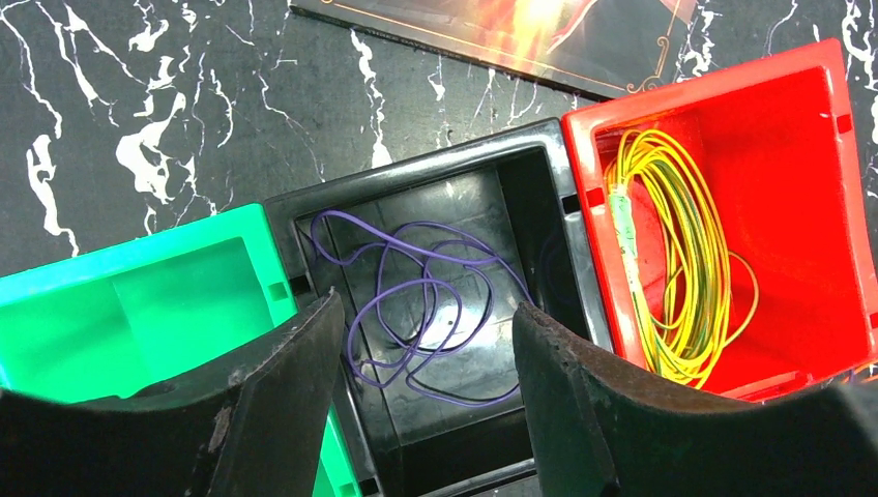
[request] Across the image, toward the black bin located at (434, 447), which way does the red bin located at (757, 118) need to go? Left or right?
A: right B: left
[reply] B
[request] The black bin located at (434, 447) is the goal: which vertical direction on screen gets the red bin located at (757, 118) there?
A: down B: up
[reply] A
